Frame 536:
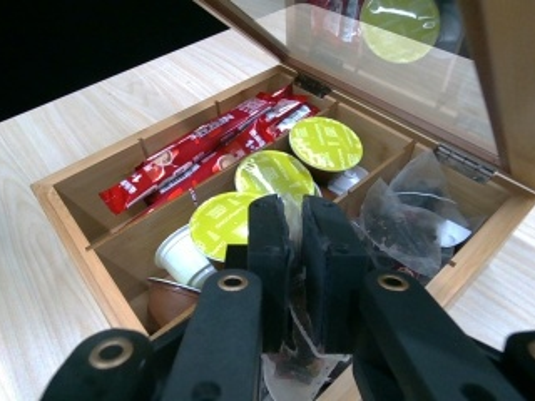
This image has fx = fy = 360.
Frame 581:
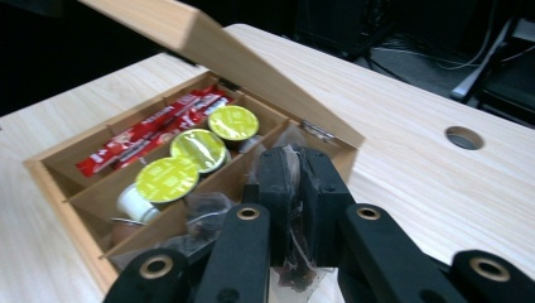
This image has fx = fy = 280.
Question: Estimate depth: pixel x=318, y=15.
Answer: 67.0 inches

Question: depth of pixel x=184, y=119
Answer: 11.7 inches

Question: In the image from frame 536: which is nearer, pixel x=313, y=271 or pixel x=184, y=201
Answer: Pixel x=313, y=271

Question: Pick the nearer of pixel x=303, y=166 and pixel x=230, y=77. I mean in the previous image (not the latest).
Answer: Pixel x=303, y=166

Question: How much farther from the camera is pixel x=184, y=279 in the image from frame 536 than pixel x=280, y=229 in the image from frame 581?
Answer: 5.7 inches

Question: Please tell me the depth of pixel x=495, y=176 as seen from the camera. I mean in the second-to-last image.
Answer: 8.8 inches

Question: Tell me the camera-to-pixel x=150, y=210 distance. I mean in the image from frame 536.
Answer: 9.4 inches

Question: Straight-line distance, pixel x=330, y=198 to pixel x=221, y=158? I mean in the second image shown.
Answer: 8.3 inches

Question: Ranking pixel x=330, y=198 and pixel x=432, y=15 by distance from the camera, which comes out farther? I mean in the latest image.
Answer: Pixel x=432, y=15

